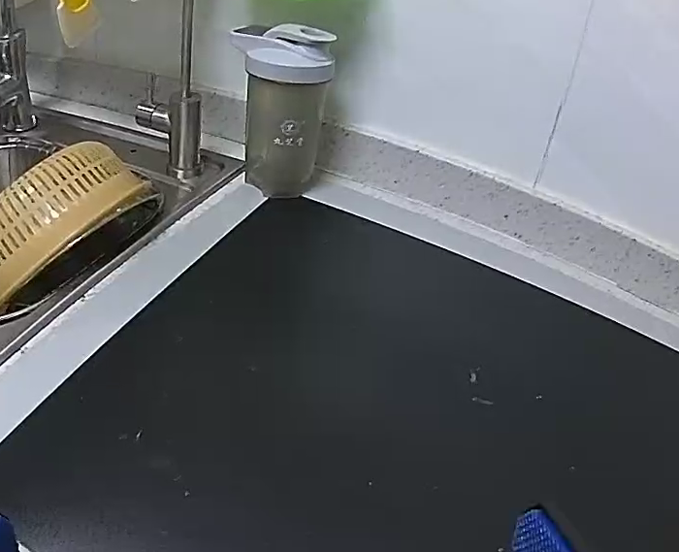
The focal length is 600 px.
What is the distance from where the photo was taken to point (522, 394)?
0.456 metres

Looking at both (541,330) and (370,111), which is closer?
(541,330)

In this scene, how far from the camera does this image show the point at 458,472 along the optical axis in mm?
385

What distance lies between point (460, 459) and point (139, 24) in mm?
644

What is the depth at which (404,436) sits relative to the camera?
0.403 metres

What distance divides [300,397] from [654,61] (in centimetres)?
45.7

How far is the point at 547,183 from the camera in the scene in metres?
0.610

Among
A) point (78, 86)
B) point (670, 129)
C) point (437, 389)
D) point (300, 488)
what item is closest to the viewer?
point (300, 488)

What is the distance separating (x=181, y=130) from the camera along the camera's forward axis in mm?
616

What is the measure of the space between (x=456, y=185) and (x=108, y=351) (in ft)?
1.331

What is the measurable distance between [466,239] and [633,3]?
0.308m

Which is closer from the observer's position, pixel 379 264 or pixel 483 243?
pixel 379 264

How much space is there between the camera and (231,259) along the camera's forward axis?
0.532 meters

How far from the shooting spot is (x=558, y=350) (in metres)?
0.507

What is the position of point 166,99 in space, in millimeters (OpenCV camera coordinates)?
(-183, -197, 615)

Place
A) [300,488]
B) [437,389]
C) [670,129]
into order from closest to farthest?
1. [300,488]
2. [437,389]
3. [670,129]

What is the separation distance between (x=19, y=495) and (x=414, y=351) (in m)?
0.311

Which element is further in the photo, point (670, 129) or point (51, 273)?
point (670, 129)

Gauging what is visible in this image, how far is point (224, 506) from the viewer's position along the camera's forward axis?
1.094ft

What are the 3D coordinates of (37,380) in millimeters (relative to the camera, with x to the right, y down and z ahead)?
(-214, 72, 381)

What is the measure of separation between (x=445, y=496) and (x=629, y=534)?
0.145 meters

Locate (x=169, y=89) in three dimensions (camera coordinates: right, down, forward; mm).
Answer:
(-177, -204, 604)

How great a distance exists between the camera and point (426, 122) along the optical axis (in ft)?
2.077
